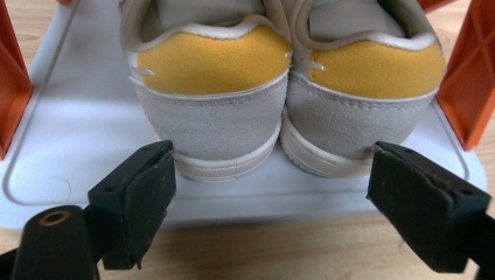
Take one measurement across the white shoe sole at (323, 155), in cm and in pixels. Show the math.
Real size ≈ 3.6 cm
Edges: (281, 131), (358, 176)
Size in pixels = √((358 − 281)² + (176 − 131)²) = 89 px
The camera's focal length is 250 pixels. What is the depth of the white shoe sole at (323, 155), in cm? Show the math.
Distance = focal length × real size ÷ size in pixels = 250 × 3.6 ÷ 89 = 10.1 cm
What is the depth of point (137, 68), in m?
0.068
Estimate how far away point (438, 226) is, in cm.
6.5
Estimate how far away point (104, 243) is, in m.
0.064
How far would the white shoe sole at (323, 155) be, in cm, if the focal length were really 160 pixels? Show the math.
Distance = focal length × real size ÷ size in pixels = 160 × 3.6 ÷ 89 = 6.5 cm
